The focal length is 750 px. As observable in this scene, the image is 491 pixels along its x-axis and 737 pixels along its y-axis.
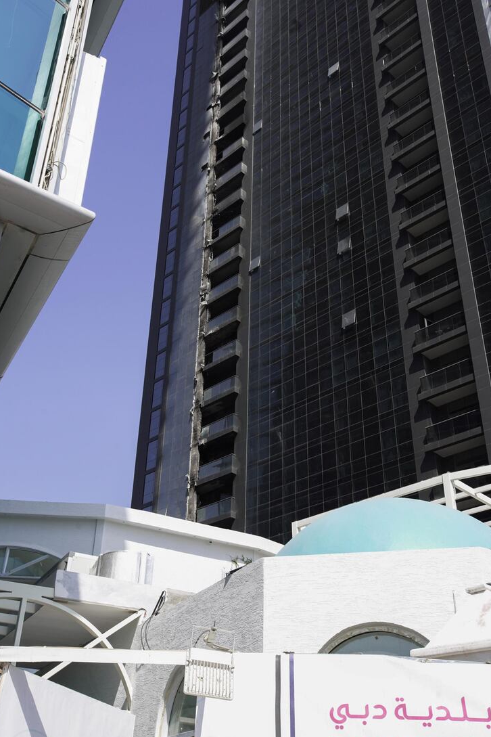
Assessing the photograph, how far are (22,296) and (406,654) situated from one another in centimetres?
706

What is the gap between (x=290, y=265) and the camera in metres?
53.0

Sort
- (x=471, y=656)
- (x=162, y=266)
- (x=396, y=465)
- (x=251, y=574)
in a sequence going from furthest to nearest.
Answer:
(x=162, y=266)
(x=396, y=465)
(x=251, y=574)
(x=471, y=656)

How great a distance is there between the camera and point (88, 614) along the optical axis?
15590 millimetres

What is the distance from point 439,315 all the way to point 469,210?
6079 millimetres

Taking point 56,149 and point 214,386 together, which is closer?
point 56,149

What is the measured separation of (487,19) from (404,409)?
953 inches

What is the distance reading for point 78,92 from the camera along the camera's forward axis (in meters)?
8.54

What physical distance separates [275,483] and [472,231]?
1891cm

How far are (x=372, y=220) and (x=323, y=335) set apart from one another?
26.2 feet

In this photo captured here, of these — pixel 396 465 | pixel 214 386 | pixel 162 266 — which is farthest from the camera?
pixel 162 266

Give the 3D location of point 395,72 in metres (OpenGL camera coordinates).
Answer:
(10.33, 20.28, -51.01)

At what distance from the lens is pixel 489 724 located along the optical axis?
5.34 meters

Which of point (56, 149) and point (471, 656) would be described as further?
point (56, 149)

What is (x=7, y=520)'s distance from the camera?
23658mm

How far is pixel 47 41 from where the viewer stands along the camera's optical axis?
8060mm

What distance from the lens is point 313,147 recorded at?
180 feet

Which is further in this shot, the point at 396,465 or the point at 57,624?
the point at 396,465

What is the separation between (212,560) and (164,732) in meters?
14.1

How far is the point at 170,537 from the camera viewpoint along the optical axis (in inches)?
1030

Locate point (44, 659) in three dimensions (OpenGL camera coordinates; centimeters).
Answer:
(-156, -226, -581)

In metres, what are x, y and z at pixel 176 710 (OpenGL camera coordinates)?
(-1.12, -5.61, -12.25)

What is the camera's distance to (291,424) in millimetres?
46924
